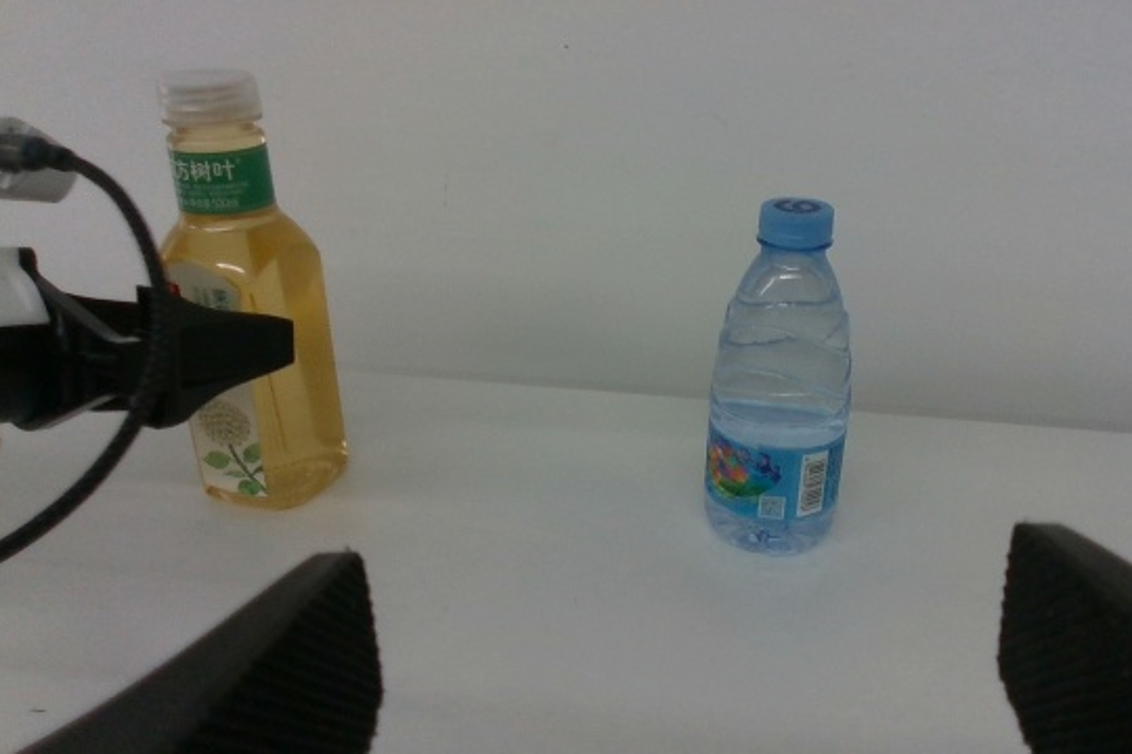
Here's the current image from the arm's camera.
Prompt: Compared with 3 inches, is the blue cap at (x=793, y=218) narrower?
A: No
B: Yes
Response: B: Yes

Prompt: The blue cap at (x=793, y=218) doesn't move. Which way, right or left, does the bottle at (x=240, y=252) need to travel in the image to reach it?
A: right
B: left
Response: A: right

